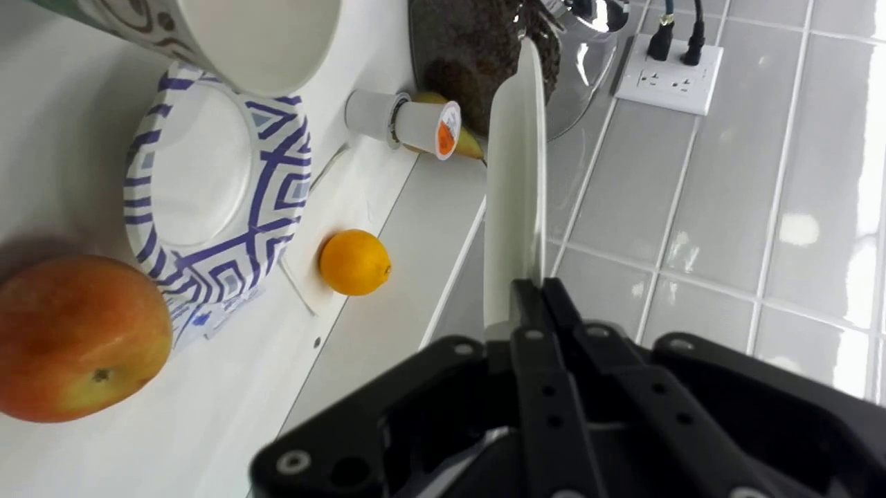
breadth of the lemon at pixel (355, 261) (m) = 0.066
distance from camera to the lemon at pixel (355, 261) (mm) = 479
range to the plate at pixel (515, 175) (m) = 0.164
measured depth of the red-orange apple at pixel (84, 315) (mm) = 225
